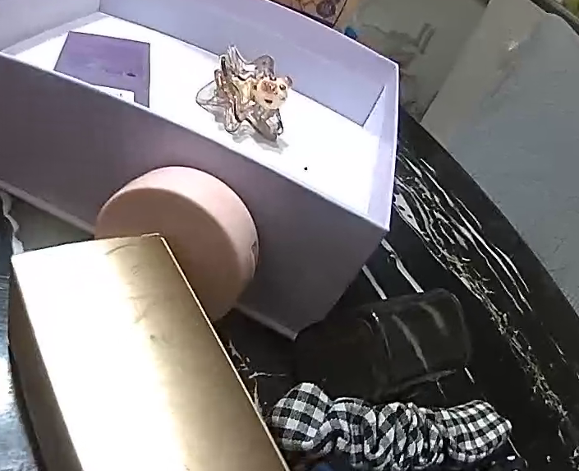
closer to camera (the purple card at pixel (x=107, y=64) vs the pink round case at pixel (x=189, y=237)): The pink round case
measured depth of point (x=342, y=153): 12.1 inches
depth to the open lilac box at pixel (x=38, y=110): 6.1 inches
straight-line distance the purple card at pixel (x=107, y=64) to point (x=116, y=378): 7.8 inches
camera depth of the gold rectangular box at pixel (x=156, y=426): 3.8 inches
distance camera to point (x=489, y=16): 62.4 inches
